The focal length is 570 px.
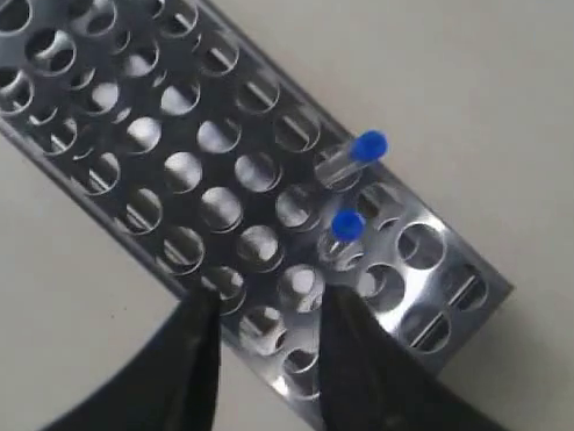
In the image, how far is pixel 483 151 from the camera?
0.35 metres

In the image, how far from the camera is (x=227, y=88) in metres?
0.26

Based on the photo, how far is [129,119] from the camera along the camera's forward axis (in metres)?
0.25

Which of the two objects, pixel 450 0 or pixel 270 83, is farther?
pixel 450 0

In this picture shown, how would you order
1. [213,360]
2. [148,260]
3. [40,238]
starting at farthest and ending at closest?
[40,238] → [148,260] → [213,360]

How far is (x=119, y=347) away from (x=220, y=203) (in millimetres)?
131

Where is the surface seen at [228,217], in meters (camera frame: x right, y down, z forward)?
(-0.027, 0.001, 0.260)

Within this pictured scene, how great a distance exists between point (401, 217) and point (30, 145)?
0.551 ft

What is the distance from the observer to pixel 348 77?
34.6cm

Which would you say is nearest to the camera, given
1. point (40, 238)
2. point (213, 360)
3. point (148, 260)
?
point (213, 360)

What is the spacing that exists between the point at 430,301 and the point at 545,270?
0.13 m

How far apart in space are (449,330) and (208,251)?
114 mm

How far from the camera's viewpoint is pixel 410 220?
0.859 feet

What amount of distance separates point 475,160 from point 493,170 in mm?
12

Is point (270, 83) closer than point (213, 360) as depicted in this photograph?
No

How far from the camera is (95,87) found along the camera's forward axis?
0.830 feet

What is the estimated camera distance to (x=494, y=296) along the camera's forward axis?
0.26 meters

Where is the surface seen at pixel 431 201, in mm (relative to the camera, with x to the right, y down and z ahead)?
(88, -9, 350)

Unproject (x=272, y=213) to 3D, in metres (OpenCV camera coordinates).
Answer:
(-0.007, -0.001, 0.260)

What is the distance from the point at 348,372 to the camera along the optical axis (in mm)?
93

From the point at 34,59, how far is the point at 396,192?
0.566 ft

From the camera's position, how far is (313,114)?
25.9cm
